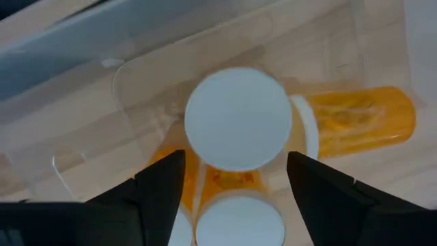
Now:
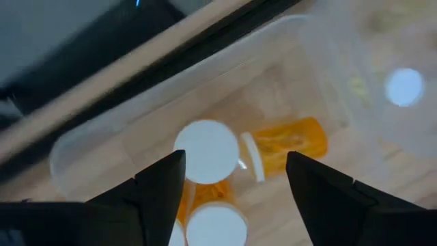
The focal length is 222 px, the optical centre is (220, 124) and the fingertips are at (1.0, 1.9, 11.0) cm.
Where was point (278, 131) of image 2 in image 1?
[336, 100]
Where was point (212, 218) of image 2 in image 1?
[232, 210]
